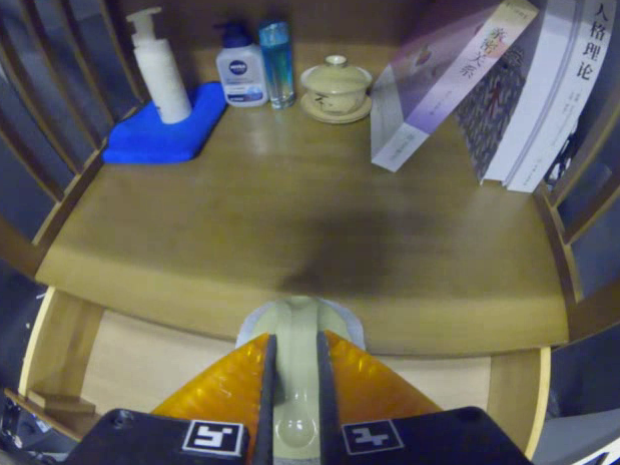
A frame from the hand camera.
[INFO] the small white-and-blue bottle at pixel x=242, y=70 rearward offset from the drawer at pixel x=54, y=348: 101 millimetres
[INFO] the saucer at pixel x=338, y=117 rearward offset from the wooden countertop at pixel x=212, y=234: 75 millimetres
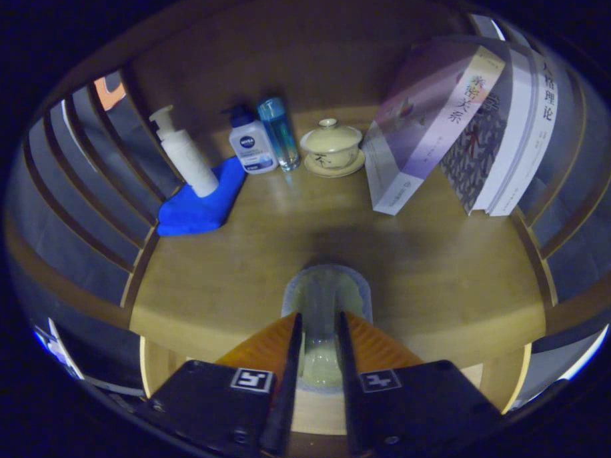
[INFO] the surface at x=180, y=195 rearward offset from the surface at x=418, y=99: 184 millimetres
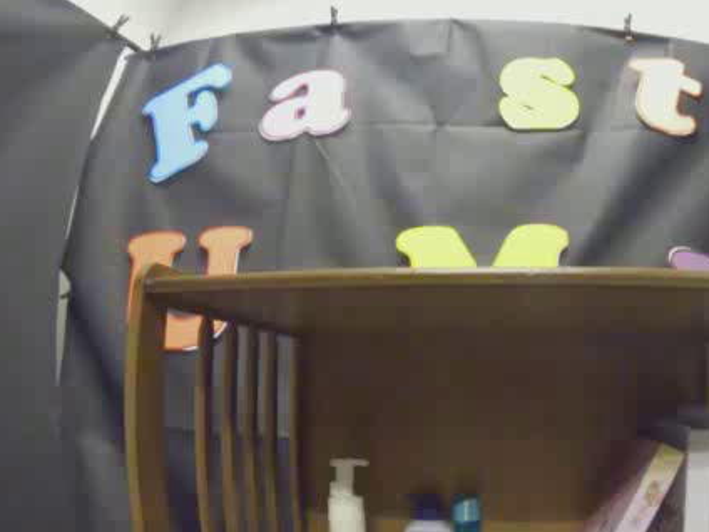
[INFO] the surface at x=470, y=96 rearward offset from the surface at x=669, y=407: 570 millimetres
